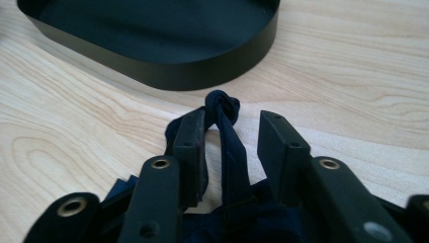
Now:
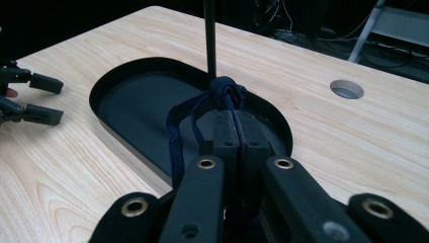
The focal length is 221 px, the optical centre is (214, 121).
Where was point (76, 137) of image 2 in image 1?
[14, 52]
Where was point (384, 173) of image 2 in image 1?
[407, 19]
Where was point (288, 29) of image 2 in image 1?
out of view
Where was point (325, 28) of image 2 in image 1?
out of view
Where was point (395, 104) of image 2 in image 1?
out of view
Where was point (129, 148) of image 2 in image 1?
[75, 46]
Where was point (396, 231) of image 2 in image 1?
on the gripper
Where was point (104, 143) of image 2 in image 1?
[49, 52]
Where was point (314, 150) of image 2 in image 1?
[311, 12]
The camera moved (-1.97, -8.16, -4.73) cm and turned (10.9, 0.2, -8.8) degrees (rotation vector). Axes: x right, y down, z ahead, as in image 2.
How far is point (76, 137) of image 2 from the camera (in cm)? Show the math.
Same point in image 1: (14, 52)
Lens distortion: small
Without the rotation = (14, 52) rotated by (-10.9, -0.2, 8.8) degrees = (32, 68)
Parallax in y = 68 - 137 = -69 px
Pixels from centre = 68 - 121 = -53 px
Depth = (focal length * move down - pixels from centre * move ahead) / parallax = (221 * (-8.16) - (-53) * (-4.73)) / (-69) = (-1803.36 - 250.69) / (-69) = -2054.05 / (-69) = 29.8 cm
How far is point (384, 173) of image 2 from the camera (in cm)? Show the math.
Same point in image 1: (407, 19)
Lens distortion: small
Without the rotation = (407, 19) rotated by (-10.9, -0.2, 8.8) degrees = (405, 95)
Parallax in y = 95 - 173 = -78 px
Pixels from centre = 95 - 121 = -26 px
Depth = (focal length * move down - pixels from centre * move ahead) / parallax = (221 * (-8.16) - (-26) * (-4.73)) / (-78) = (-1803.36 - 122.98) / (-78) = -1926.34 / (-78) = 24.7 cm
